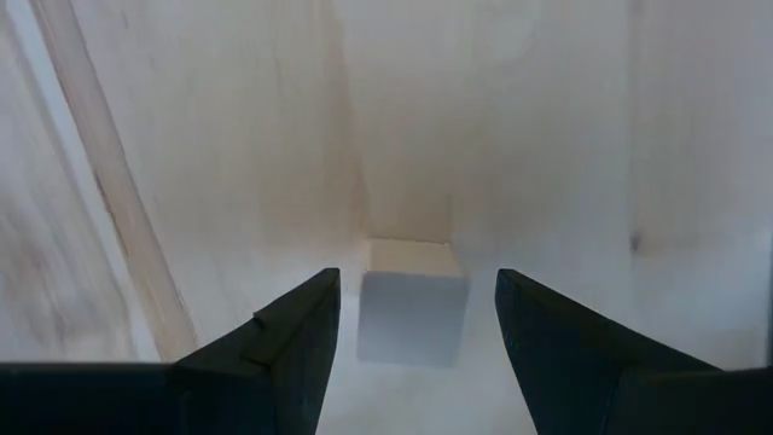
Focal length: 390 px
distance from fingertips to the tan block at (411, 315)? The tan block at (411, 315) is 1.0 centimetres away.
